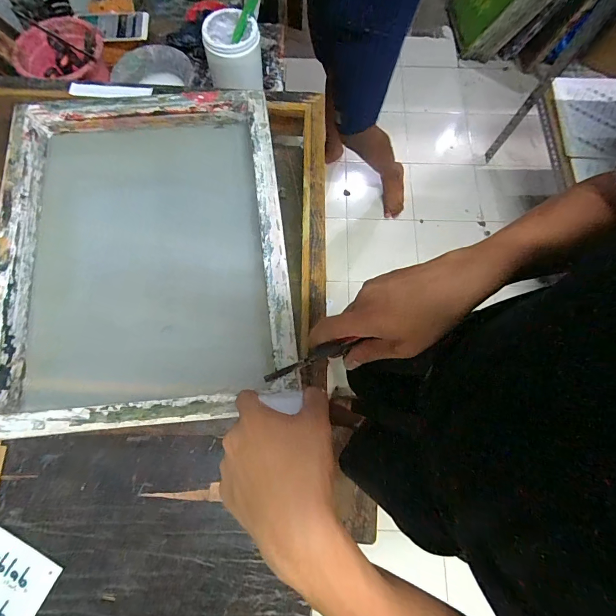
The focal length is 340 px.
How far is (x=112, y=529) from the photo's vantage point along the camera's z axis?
0.50 metres

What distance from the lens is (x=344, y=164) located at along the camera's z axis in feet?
5.37

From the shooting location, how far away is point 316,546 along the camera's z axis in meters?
0.22

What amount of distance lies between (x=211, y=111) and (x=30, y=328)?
38.0 centimetres

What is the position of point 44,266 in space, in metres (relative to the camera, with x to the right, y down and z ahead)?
(-0.344, -0.055, 0.427)

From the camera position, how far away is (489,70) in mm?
1695

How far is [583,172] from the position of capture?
1160 mm

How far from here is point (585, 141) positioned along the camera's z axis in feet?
3.84

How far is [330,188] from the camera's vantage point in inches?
61.78

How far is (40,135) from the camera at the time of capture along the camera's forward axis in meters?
0.47

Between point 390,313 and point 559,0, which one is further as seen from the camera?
point 559,0

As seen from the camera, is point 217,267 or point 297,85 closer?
point 217,267

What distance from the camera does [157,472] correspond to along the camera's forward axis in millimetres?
520

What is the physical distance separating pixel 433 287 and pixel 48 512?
24.30 inches

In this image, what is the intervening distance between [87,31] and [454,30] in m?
1.86

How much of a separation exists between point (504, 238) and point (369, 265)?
1.18 meters

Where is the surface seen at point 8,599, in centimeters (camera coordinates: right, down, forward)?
(-41.5, 40.2, 46.3)

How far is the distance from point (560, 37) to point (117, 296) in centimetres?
200.6

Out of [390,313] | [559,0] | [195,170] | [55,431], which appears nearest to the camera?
[390,313]

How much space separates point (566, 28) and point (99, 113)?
189.2 cm

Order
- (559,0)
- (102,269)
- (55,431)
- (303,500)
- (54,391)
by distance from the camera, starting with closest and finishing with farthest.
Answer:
(303,500), (55,431), (54,391), (102,269), (559,0)

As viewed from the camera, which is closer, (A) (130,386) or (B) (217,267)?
(A) (130,386)

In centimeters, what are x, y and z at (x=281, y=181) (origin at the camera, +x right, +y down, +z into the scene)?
(-5.0, -22.7, 60.3)
